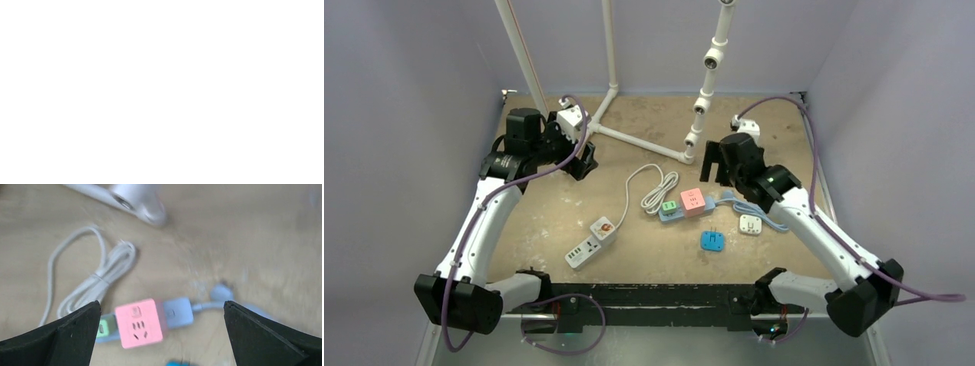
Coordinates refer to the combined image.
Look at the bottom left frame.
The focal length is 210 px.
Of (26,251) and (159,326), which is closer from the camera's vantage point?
(159,326)

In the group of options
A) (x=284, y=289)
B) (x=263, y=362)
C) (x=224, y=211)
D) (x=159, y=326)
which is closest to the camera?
(x=263, y=362)

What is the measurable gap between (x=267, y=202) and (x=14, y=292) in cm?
50.4

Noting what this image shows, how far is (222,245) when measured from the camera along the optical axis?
1.196 feet

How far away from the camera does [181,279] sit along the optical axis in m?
0.369

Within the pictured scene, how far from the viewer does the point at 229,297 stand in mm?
325

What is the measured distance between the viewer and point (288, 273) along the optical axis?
34.4 centimetres

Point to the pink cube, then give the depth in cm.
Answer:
(139, 322), 28.4 cm

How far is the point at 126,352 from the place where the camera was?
0.370m

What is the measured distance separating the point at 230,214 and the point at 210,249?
0.238 feet

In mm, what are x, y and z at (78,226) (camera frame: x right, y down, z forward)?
(-161, -94, 410)

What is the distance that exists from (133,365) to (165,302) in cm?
12.6

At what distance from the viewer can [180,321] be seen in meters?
0.335

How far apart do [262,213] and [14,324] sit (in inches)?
19.80

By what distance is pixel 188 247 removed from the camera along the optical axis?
0.373 metres

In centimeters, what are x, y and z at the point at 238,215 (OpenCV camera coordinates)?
(13.8, -10.5, 36.6)

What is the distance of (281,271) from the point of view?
345 millimetres

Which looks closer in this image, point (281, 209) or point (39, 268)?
point (281, 209)
